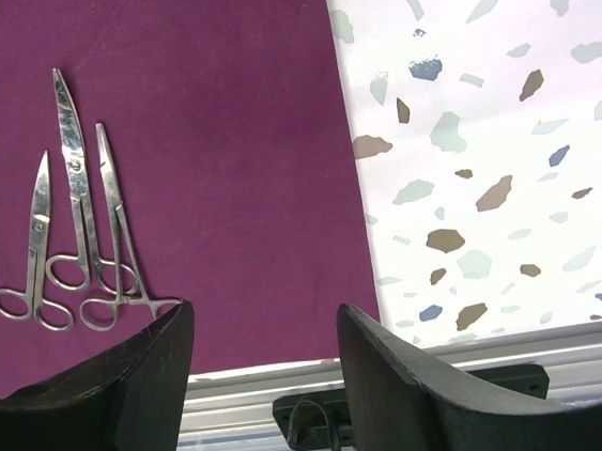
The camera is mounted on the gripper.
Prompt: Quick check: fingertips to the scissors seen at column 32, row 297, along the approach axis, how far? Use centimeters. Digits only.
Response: 7.3

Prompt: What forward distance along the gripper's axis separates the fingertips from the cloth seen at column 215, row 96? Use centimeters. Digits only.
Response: 9.5

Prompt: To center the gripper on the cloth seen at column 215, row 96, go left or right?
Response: left

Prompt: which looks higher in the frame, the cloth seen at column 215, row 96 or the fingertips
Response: the cloth seen at column 215, row 96

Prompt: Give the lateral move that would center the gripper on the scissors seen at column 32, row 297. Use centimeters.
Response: 15.1 to the left

